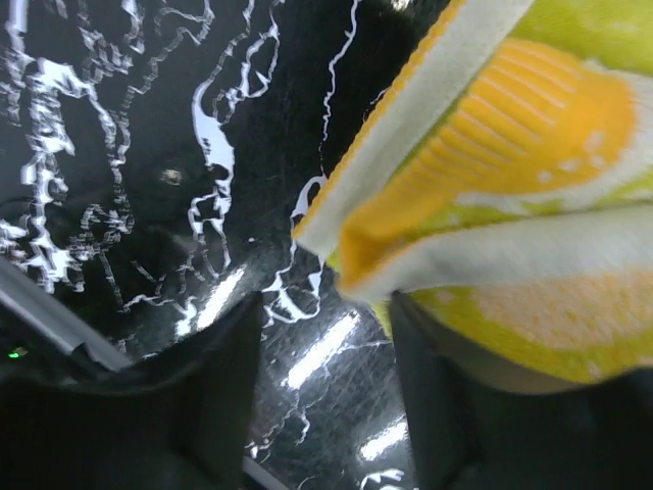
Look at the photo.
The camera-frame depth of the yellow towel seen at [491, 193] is 11.3 cm.
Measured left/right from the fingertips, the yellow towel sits 4.8 cm right.
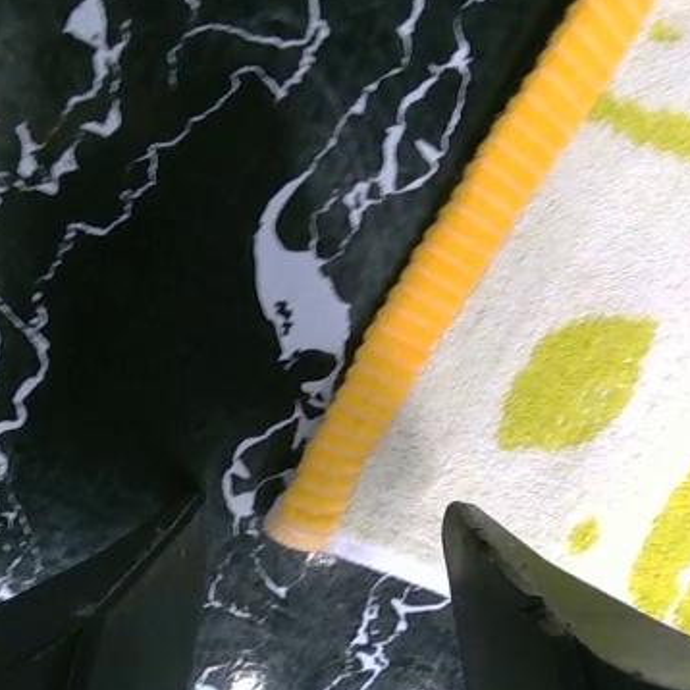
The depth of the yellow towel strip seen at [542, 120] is 13.3 cm.
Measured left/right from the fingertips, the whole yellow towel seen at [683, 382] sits 8.3 cm right.
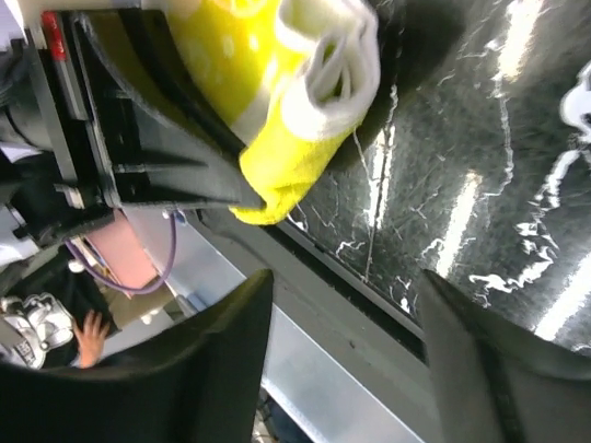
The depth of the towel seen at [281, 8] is 17.0 cm.
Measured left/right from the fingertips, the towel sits 2.5 cm left.
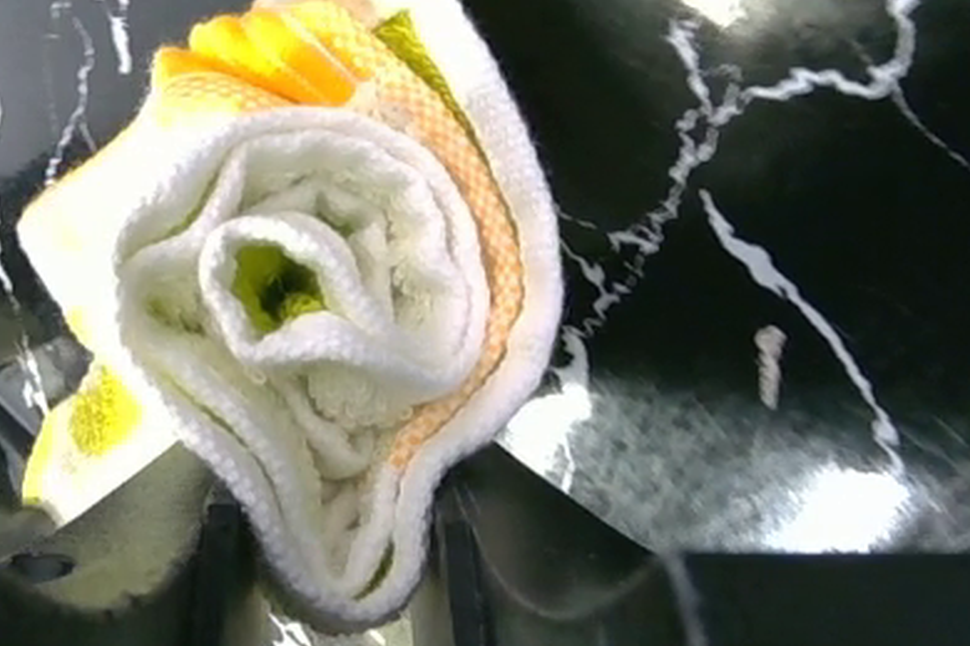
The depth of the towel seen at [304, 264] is 10.3 cm.
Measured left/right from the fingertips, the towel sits 0.3 cm left.
